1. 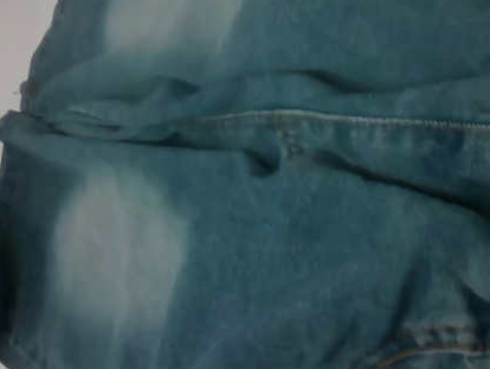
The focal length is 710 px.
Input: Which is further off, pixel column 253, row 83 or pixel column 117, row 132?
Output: Pixel column 117, row 132.
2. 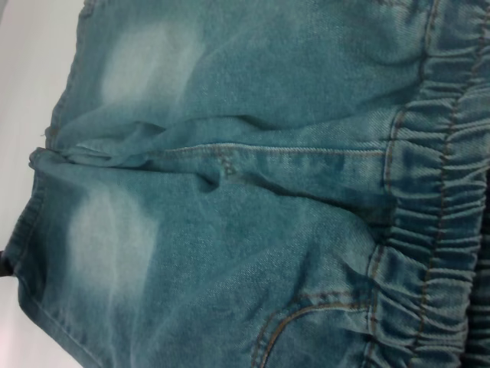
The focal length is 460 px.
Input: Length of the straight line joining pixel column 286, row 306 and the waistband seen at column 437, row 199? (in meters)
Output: 0.104 meters.
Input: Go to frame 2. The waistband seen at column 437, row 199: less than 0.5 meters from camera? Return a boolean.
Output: True
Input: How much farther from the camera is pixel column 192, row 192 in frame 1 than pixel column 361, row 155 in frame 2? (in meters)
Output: 0.157 meters.
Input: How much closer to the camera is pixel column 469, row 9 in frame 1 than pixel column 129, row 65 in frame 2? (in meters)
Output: 0.183 meters.
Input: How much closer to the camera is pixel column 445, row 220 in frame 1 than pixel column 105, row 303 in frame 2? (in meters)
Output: 0.135 meters.
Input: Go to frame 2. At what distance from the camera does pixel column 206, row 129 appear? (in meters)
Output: 0.356 meters.
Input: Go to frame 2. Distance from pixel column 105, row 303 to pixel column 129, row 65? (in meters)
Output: 0.234 meters.
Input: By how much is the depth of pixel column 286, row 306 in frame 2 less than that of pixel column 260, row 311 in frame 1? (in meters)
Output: 0.078 meters.
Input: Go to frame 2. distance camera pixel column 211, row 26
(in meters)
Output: 0.380 meters.
